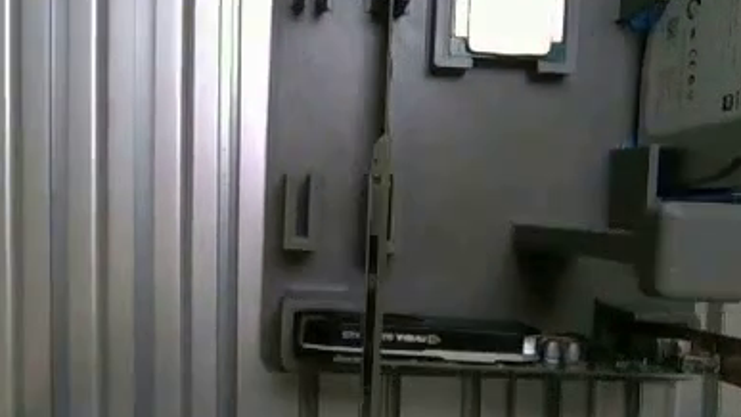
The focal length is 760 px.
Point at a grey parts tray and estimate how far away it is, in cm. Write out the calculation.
Location: (500, 140)
Opposite edges: (269, 135), (629, 142)
Size in pixels = √((629 - 269)² + (142 - 135)²) = 360 px
Real size ≈ 16.9 cm
Distance from the camera = focal length · real size / size in pixels = 760 · 16.9 / 360 = 35.7 cm
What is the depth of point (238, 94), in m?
0.354
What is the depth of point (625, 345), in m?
0.327
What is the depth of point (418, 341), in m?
0.281
